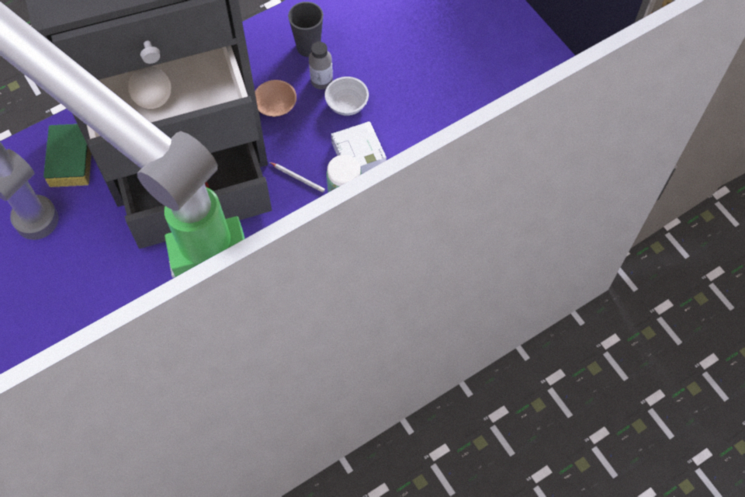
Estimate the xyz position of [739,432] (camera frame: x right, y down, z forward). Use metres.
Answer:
(0.841, 0.423, 2.262)

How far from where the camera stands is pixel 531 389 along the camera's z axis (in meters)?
2.307

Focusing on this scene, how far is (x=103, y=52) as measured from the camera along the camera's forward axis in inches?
55.96

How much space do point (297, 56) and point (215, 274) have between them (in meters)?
0.908

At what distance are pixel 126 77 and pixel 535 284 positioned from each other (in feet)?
2.955

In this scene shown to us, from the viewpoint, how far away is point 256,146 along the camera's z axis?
1.810 m

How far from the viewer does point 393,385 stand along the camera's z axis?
199.2cm

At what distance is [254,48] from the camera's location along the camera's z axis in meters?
1.971

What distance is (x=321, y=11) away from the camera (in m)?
1.888

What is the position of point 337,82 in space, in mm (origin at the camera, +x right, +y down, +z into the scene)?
(-68, -320, 1902)

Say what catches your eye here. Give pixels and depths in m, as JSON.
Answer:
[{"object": "bottle", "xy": [320, 66], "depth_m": 1.863}, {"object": "sponge", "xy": [67, 157], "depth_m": 1.815}]

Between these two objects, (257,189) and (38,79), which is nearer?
(38,79)

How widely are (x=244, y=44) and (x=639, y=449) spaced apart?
132.8 cm

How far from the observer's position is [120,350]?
117.2 centimetres

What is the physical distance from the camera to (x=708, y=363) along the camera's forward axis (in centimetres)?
233.6

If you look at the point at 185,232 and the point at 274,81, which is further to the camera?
the point at 274,81

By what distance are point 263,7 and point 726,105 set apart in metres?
1.370

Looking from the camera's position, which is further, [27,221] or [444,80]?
[444,80]
